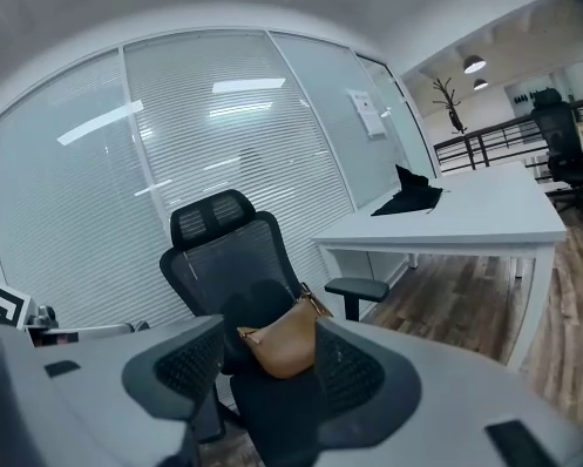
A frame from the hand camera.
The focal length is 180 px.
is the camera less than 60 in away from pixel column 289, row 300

Yes.

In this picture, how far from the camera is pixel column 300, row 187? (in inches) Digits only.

39.7

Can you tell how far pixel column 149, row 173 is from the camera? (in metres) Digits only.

0.625

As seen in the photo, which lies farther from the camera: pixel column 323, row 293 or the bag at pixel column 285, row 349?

pixel column 323, row 293

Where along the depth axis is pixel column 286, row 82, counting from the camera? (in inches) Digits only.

39.2

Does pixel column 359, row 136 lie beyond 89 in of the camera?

No.

